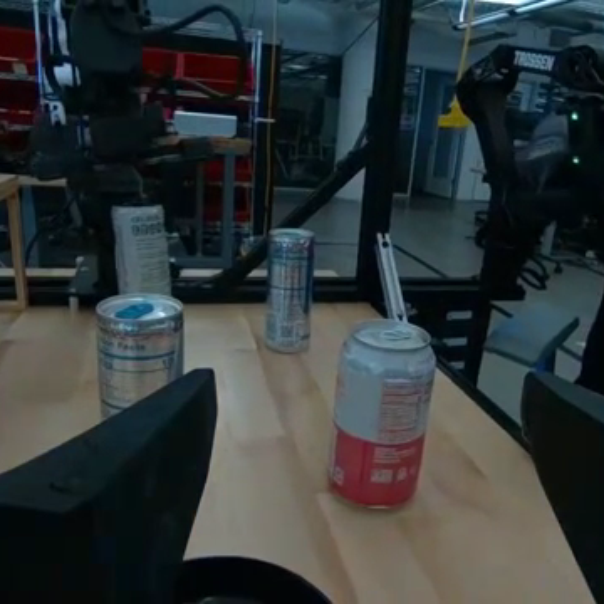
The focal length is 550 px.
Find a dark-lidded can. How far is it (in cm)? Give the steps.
Location: (291, 244)
Edge pixels: (287, 351), (291, 229)
Size in the image = sqrt((291 - 287)^2 + (351 - 229)^2) = 122 px
Physical size ≈ 14.0 cm
Distance = focal length * physical size / size in the image = 550 * 14.0 / 122 = 63.1 cm
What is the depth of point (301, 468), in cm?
42.3
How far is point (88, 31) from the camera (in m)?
0.474
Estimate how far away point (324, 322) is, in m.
0.749
